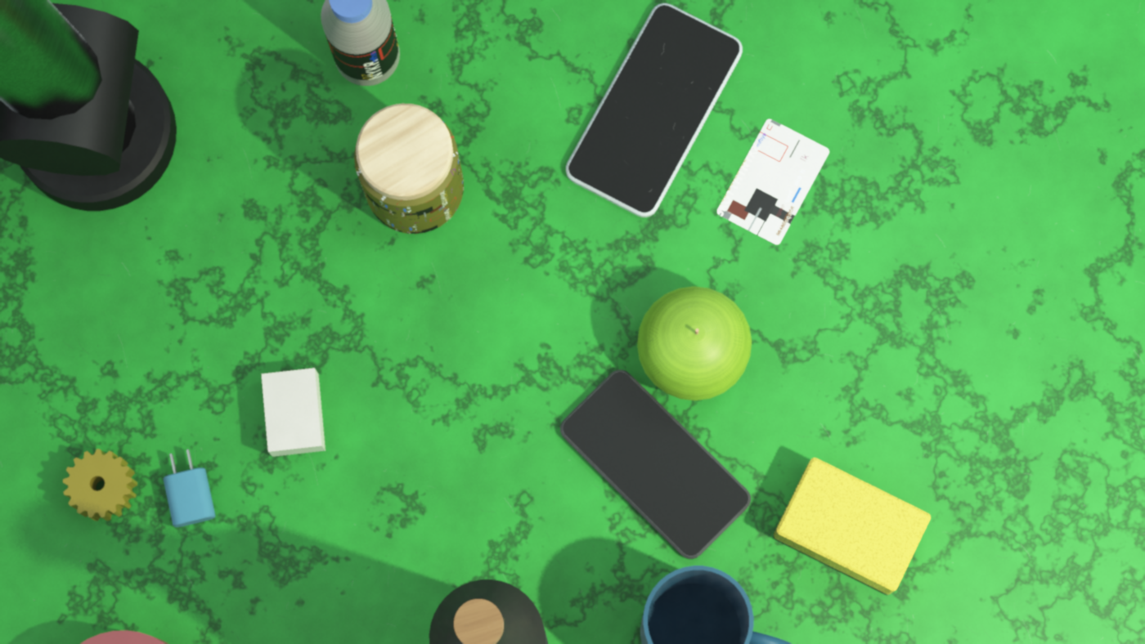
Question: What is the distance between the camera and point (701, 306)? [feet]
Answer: 5.7 feet.

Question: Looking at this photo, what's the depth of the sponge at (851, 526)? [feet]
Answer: 5.7 feet.

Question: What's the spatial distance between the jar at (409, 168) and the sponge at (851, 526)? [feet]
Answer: 1.3 feet.

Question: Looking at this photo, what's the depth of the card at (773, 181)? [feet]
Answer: 6.0 feet.

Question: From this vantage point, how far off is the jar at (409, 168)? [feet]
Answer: 5.6 feet.

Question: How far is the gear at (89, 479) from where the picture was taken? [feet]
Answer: 5.8 feet.

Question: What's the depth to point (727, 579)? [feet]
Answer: 5.4 feet.

